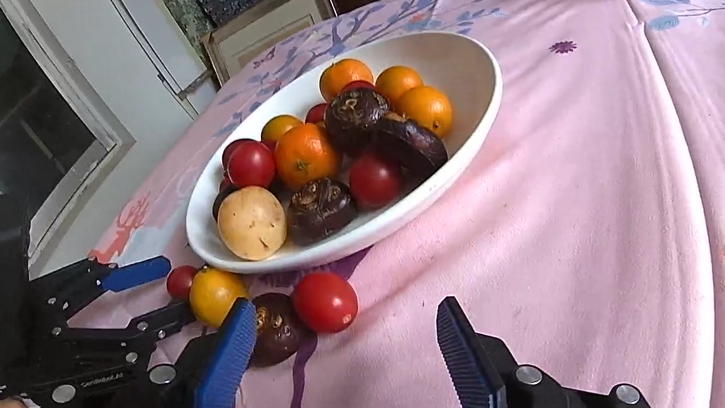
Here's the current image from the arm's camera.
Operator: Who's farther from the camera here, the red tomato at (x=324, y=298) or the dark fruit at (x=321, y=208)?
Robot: The dark fruit.
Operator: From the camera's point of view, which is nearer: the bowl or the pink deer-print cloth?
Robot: The pink deer-print cloth.
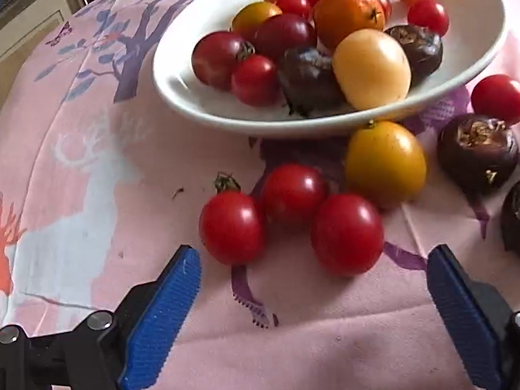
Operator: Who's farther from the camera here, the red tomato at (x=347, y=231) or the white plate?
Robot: The white plate.
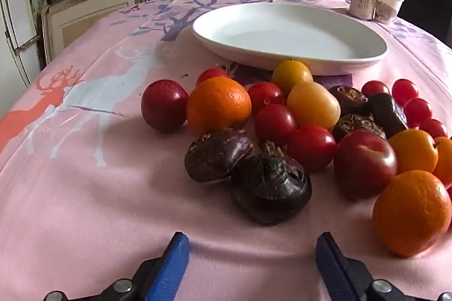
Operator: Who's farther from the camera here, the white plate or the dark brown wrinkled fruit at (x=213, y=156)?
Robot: The white plate.
